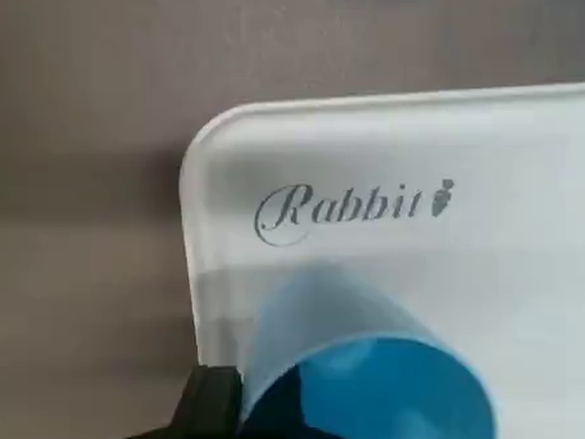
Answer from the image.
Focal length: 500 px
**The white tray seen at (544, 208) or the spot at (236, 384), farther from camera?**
the white tray seen at (544, 208)

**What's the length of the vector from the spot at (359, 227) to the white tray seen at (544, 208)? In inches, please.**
about 3.2 in

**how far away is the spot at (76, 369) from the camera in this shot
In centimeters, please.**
about 23.4 cm

